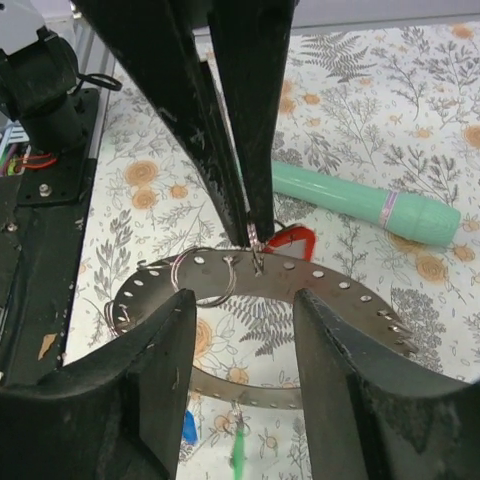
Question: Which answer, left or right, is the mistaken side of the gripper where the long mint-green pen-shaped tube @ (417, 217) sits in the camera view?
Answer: left

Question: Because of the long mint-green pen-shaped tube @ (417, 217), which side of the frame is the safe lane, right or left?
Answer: left

